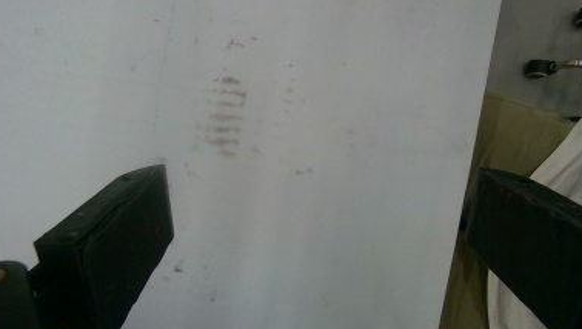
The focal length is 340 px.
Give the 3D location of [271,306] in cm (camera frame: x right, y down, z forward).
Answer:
(-1.8, 13.0, 30.8)

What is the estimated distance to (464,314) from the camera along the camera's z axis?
425 millimetres

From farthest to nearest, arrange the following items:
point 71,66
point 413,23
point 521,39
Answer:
point 521,39 → point 413,23 → point 71,66

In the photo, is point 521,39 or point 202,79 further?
point 521,39

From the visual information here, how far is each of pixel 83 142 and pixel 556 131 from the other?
0.575m

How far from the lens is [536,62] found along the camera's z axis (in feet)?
3.436

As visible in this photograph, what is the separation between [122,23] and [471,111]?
32.8 cm

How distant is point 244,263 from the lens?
30.4cm

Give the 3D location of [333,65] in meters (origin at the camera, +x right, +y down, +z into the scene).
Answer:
(0.038, -0.090, 0.302)

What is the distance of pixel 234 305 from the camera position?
0.305 m

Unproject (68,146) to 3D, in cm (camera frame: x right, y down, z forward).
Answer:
(-19.3, -1.5, 28.5)

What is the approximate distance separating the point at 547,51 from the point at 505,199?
130.9 cm

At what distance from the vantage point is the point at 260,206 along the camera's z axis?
11.91 inches

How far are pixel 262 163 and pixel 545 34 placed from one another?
1.214 meters

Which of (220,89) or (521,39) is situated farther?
(521,39)

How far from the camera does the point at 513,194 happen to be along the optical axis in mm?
79

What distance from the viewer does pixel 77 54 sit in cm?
28.2

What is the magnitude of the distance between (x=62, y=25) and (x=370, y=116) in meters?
0.281

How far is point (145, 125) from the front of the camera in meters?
0.290

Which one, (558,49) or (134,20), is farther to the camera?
(558,49)

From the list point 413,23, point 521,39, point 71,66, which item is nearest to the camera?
point 71,66

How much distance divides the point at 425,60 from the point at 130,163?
0.284 metres

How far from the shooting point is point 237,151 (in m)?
0.298
